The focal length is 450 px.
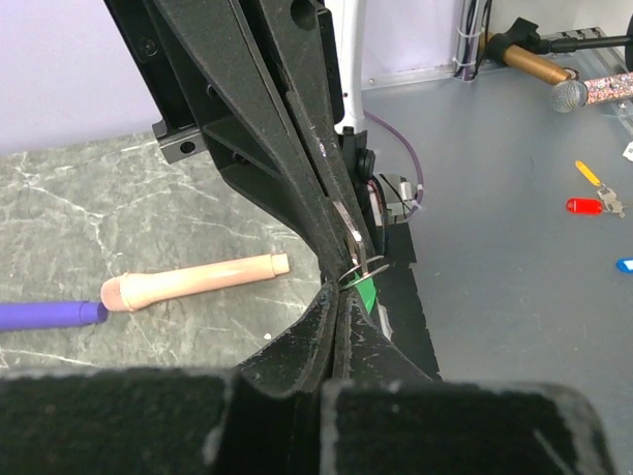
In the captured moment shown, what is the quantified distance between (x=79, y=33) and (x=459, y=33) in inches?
23.57

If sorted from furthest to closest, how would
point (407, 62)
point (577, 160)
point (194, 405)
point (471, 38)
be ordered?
point (407, 62) > point (471, 38) > point (577, 160) > point (194, 405)

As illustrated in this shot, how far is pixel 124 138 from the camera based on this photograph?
0.809 meters

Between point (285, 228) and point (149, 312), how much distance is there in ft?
0.686

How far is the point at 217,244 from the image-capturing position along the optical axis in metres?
0.646

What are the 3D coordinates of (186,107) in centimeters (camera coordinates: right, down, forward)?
(-5.0, -5.1, 18.0)

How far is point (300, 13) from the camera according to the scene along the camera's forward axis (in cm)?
13.7

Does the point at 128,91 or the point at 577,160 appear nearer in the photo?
the point at 577,160

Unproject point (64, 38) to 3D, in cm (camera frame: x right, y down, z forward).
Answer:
(-37.8, -30.0, 71.3)

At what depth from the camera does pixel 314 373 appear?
0.079 metres

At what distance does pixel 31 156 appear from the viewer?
81.7 centimetres

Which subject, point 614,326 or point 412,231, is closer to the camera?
point 614,326

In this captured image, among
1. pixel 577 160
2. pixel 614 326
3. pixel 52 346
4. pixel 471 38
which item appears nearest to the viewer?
pixel 614 326

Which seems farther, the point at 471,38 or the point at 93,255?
the point at 471,38

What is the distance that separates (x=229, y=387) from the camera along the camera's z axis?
0.038 metres

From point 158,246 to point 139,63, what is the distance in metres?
0.531

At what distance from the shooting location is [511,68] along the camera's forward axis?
0.772 metres

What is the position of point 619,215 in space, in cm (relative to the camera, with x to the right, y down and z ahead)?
(41.3, -3.0, 56.8)

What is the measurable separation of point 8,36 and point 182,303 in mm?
487

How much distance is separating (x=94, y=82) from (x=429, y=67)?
1.881 feet

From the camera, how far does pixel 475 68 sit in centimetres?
76.5

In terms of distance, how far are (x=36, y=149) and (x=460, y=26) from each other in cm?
75.8

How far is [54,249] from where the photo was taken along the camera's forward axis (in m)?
0.684
